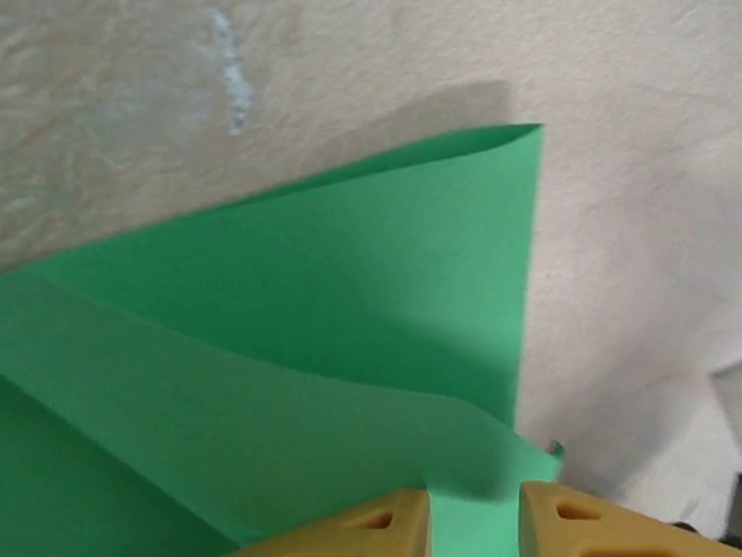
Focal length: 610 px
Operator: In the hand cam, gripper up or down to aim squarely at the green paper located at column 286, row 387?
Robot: up
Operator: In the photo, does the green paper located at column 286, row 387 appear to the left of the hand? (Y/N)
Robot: Y
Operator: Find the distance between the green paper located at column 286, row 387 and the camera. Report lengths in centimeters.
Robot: 7.9cm
